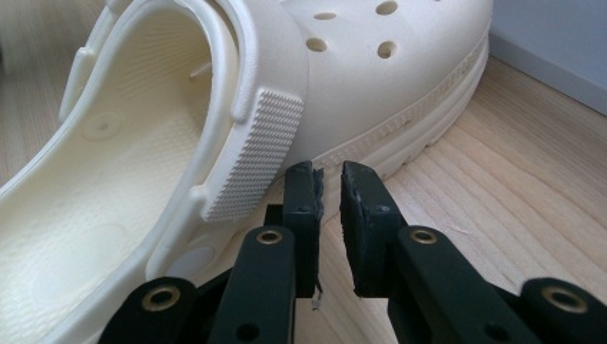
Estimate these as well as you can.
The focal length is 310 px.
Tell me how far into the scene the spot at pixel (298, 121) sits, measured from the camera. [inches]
2.9 in
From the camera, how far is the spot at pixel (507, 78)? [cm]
16.9 cm
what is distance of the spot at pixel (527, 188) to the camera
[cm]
14.0 cm
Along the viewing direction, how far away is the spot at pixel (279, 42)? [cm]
7.8 cm
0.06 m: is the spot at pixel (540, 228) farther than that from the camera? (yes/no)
yes
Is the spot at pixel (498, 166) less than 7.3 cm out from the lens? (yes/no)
no
